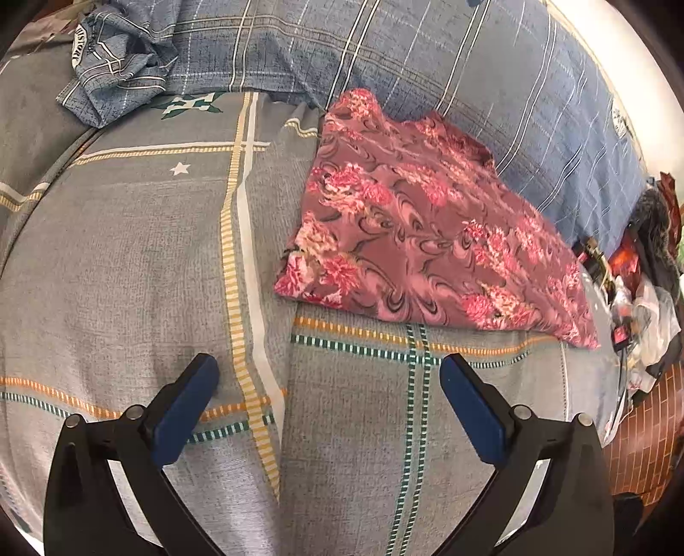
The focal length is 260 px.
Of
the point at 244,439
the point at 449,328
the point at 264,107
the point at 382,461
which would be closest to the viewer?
the point at 244,439

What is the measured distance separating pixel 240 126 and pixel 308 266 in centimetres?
18.1

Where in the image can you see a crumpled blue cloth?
(111,73)

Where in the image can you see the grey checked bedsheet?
(128, 265)

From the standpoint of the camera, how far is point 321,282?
131 millimetres

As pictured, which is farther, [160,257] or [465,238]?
[465,238]

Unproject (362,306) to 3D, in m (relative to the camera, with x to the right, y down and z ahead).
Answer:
(0.016, 0.014, 0.137)

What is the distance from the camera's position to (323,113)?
258 mm

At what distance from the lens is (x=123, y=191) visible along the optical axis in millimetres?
136

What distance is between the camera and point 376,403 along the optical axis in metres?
0.12

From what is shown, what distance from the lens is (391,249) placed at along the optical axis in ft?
0.51

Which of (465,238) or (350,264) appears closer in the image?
(350,264)

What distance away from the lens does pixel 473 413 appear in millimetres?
74

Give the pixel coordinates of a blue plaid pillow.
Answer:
(470,73)

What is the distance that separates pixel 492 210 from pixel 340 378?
0.21 m

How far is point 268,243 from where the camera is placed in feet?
0.46

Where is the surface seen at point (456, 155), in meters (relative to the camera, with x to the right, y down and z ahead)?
(0.165, -0.164, 0.290)

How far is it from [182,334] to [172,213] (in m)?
0.08

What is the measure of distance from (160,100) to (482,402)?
1.385ft

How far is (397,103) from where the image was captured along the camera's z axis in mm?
293
